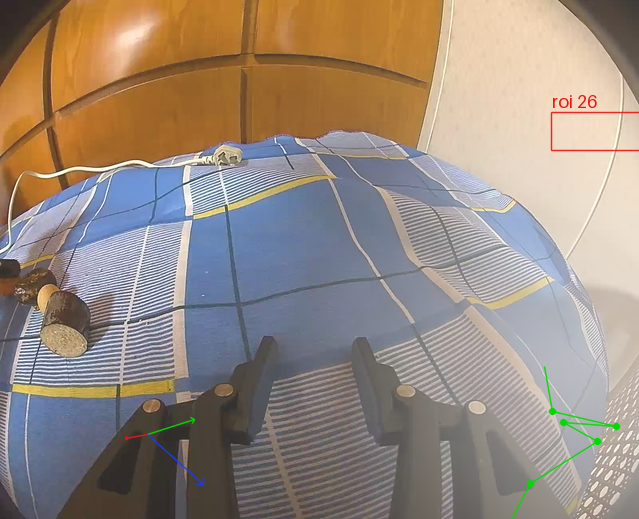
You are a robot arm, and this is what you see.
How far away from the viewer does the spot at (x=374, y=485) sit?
Its depth is about 7.5 cm.
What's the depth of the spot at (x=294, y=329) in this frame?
I'd say 13.1 cm.
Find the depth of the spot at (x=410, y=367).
Depth: 11.8 cm.
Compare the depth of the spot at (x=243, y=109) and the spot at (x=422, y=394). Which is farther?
It's the spot at (x=243, y=109).
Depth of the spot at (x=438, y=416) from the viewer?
6.5 cm from the camera.
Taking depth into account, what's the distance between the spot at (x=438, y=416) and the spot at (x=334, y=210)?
Just about 16.9 cm.
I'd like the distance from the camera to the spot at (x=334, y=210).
Depth: 19.8 cm.
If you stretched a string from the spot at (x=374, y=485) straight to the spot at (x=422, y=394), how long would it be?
Estimated: 5.0 cm.
